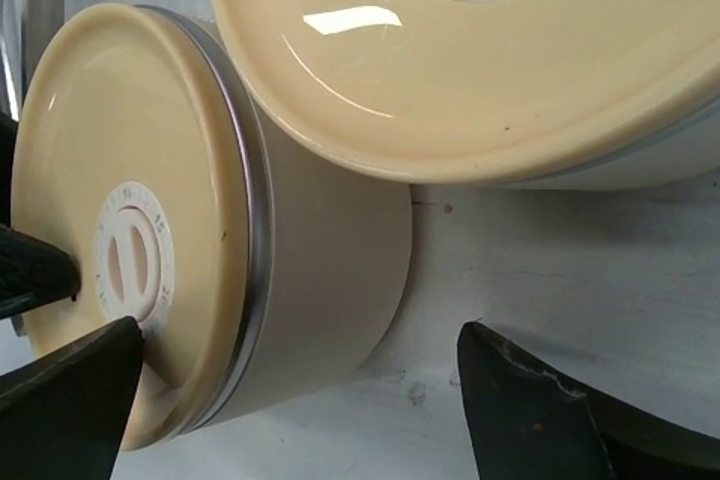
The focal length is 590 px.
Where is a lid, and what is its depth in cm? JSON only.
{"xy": [128, 172], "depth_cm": 14.7}
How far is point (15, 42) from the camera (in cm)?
37.3
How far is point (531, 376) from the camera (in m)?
0.104
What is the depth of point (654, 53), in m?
0.063
